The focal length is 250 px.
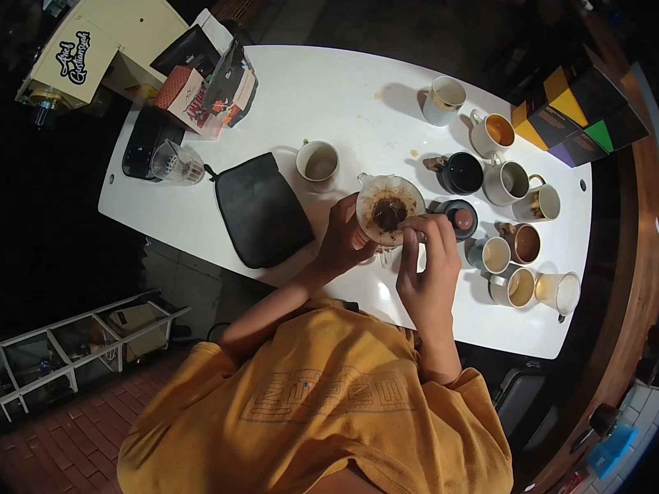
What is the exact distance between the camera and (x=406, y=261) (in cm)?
26.4

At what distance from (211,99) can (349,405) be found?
0.54 m

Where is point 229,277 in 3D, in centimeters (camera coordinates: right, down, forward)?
(-61.3, 18.7, 147.4)

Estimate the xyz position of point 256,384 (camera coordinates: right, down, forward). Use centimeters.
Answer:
(-7.8, 15.3, 24.1)

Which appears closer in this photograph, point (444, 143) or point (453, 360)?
point (453, 360)

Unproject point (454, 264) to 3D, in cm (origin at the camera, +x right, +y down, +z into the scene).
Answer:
(13.2, 1.9, 24.4)

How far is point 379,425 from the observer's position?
0.20 metres

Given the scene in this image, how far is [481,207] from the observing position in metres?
0.48

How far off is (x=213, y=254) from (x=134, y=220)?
31.0 centimetres

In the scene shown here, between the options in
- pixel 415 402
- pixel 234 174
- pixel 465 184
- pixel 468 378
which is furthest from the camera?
pixel 234 174

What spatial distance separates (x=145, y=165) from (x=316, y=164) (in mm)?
450

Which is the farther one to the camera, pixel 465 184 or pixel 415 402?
pixel 465 184

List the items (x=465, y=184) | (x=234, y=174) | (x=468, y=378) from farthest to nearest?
1. (x=234, y=174)
2. (x=465, y=184)
3. (x=468, y=378)

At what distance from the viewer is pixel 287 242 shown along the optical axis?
0.50 meters

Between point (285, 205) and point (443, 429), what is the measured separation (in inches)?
18.24

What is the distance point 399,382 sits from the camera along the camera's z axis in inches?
10.48

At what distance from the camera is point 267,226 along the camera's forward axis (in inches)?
20.02

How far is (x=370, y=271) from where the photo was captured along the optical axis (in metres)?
0.49

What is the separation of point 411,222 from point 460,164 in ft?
0.92

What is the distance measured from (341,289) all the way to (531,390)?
0.75 meters

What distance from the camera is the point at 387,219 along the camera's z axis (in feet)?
1.20

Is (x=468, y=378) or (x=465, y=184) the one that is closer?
(x=468, y=378)

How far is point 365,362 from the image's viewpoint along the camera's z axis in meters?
0.30
